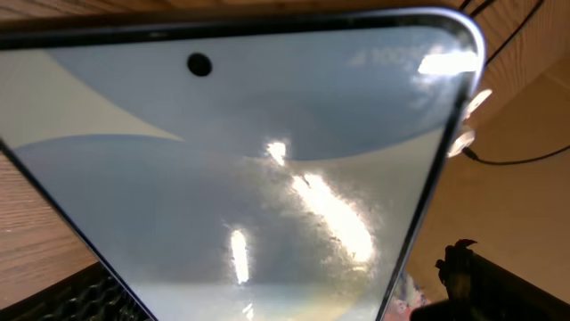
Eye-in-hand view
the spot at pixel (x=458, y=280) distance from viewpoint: 8.6 centimeters
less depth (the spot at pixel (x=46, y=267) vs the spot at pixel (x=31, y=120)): the spot at pixel (x=31, y=120)
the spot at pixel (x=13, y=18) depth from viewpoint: 9.3 centimeters
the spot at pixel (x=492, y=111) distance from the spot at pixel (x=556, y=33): 23.4 centimeters
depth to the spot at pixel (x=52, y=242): 18.2 centimeters
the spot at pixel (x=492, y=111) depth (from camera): 67.4 centimeters
